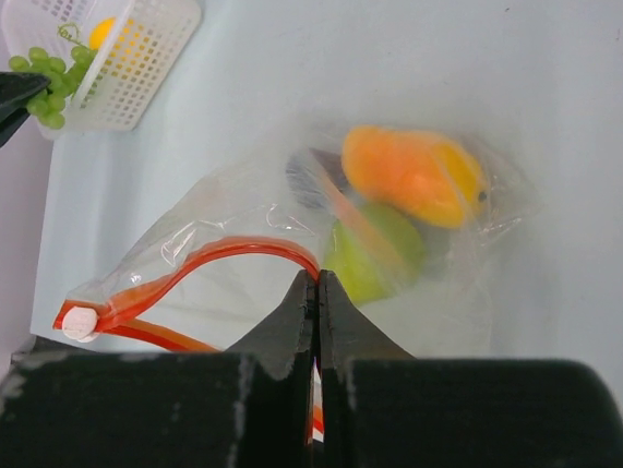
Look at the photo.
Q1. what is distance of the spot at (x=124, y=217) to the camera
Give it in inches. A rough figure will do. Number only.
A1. 23

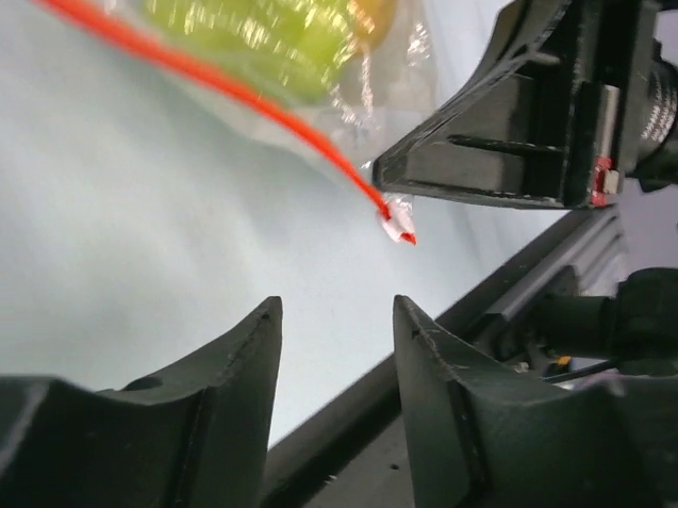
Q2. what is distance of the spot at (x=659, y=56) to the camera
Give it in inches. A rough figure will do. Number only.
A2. 7

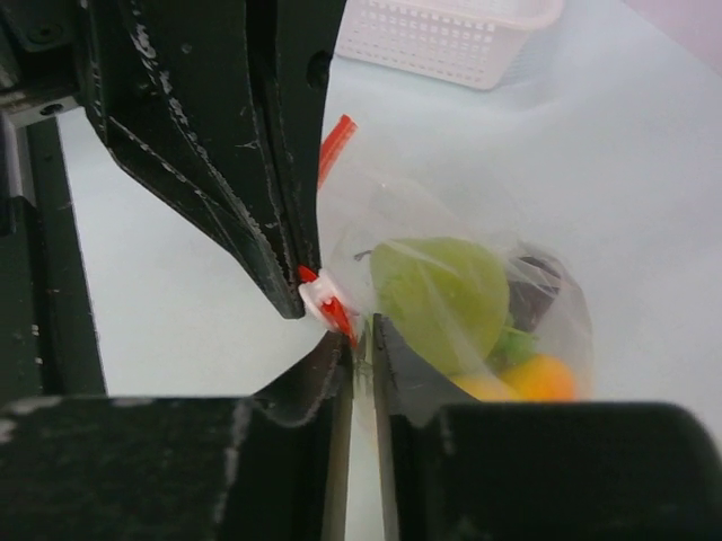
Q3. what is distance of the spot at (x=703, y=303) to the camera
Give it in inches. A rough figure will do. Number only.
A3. 14

